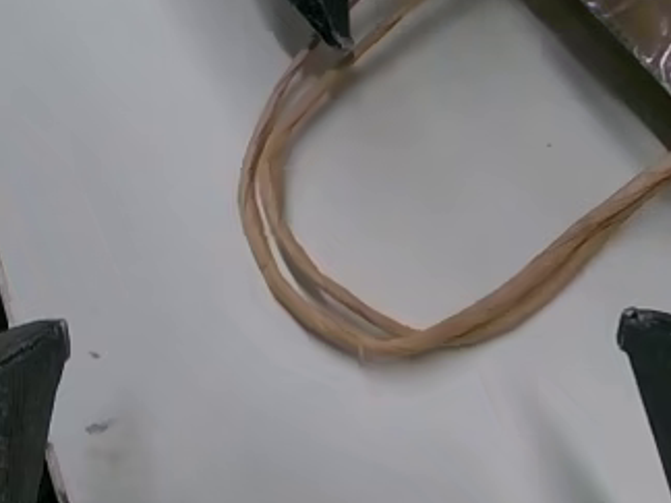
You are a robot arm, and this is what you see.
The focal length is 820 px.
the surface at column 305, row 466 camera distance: 151 mm
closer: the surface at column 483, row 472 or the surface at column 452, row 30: The surface at column 483, row 472
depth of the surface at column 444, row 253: 173 mm
